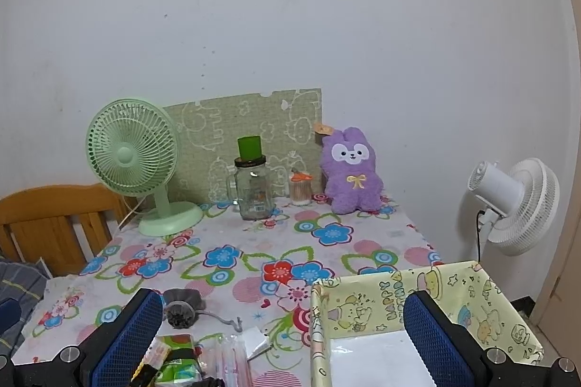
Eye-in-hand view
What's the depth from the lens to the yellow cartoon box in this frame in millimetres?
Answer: 296
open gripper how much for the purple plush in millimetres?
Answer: 117
